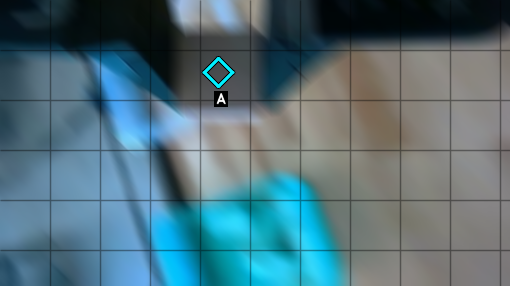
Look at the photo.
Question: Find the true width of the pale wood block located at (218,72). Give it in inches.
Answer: 1.1

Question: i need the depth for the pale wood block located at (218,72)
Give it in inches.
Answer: 3.4

